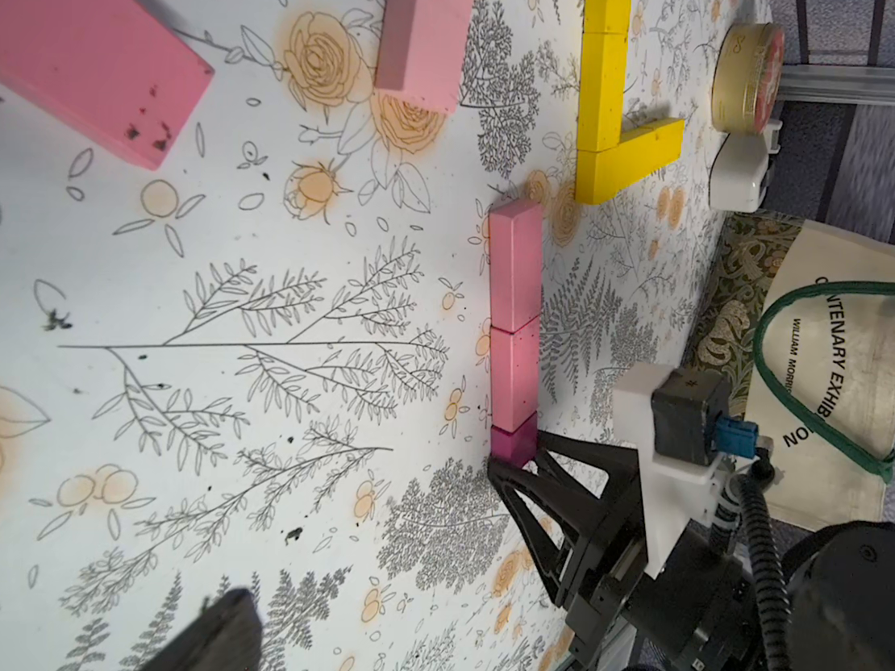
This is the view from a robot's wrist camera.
1. closer to the fingers: the magenta cube @ (513, 448) or the pink brick @ (513, 218)
the pink brick
